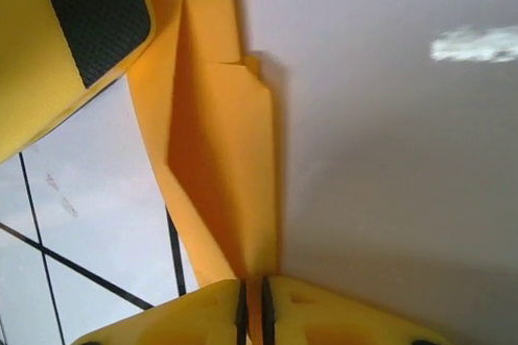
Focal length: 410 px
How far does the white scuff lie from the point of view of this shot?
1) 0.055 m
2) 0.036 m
1
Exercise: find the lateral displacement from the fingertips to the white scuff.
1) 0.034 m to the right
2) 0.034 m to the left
1
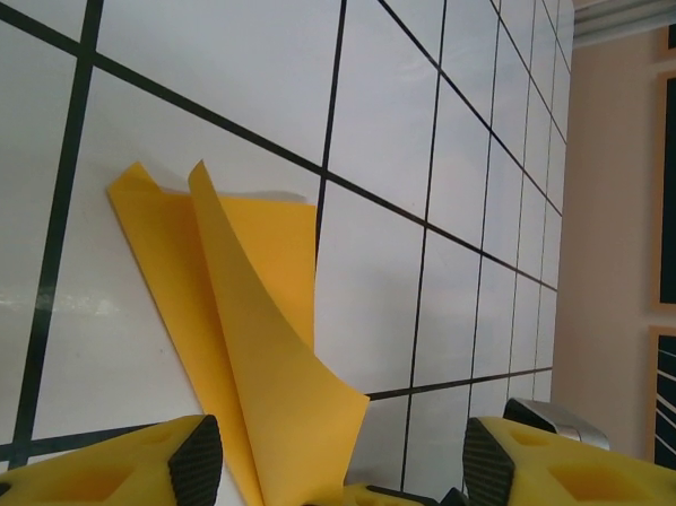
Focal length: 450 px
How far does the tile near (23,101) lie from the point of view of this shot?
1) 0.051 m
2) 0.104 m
2
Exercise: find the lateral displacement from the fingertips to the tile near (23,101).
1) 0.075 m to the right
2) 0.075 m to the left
2
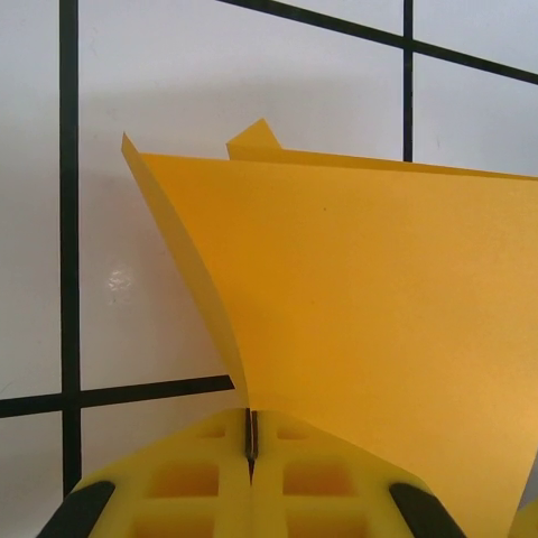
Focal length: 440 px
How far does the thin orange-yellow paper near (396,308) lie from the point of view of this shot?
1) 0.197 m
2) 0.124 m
2
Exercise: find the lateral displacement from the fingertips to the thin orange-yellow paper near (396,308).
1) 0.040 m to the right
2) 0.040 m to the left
1
